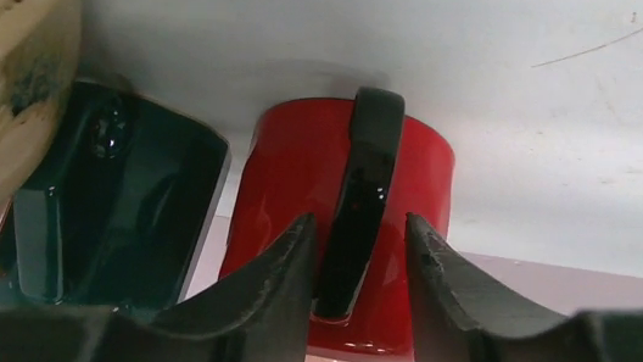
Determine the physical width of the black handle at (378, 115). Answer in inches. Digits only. 0.5
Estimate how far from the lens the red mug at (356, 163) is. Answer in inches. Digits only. 5.2
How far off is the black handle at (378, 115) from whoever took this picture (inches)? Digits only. 5.4
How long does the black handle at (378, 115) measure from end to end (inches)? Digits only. 2.6
